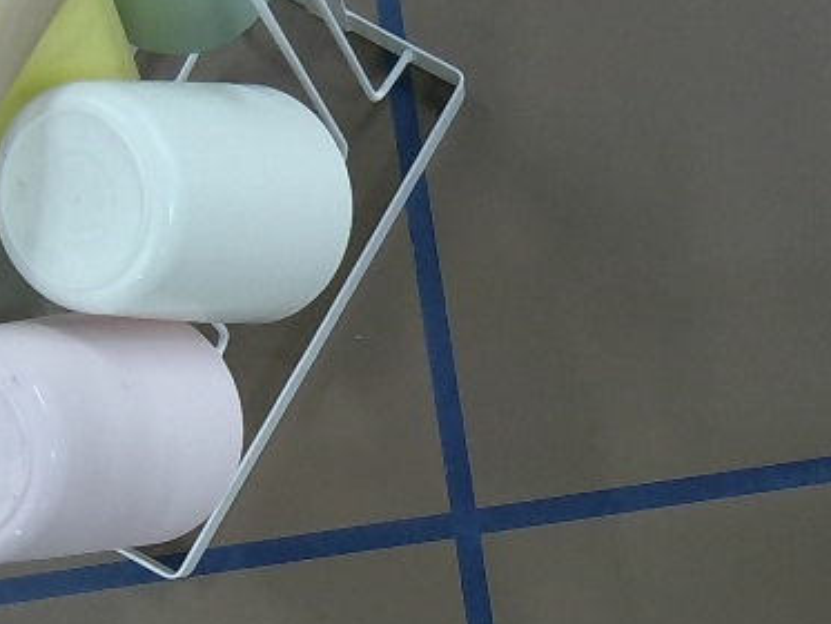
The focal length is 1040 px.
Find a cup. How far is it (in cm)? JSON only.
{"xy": [152, 199], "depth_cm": 25.4}
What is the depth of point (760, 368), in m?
0.402
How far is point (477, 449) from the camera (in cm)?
40.4
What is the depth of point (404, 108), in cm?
42.0
